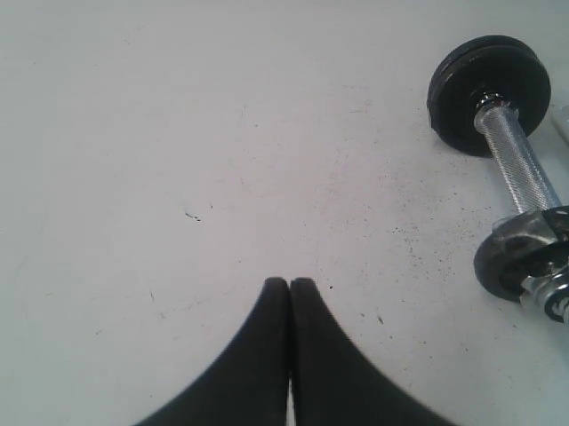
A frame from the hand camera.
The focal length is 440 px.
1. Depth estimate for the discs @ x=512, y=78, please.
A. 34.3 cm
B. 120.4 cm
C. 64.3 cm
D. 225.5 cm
A. 34.3 cm
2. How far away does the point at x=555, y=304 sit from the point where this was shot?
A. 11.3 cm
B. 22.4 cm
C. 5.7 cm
B. 22.4 cm
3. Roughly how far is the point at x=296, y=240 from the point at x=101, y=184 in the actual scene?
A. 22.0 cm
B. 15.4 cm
B. 15.4 cm
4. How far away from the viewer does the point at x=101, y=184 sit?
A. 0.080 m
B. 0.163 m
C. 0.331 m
C. 0.331 m
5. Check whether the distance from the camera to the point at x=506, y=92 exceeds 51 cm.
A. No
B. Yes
A. No
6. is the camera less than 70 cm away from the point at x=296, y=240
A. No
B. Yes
B. Yes
